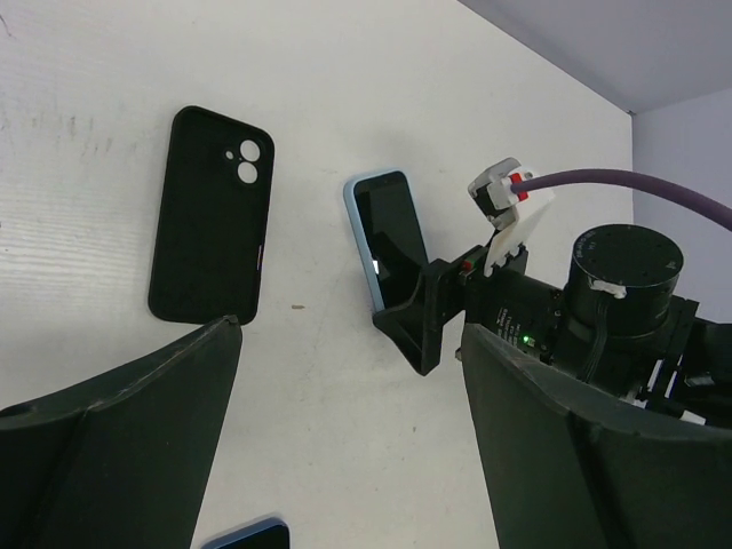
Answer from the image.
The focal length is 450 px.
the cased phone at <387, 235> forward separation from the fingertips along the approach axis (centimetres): 21.9
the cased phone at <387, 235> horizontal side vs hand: right
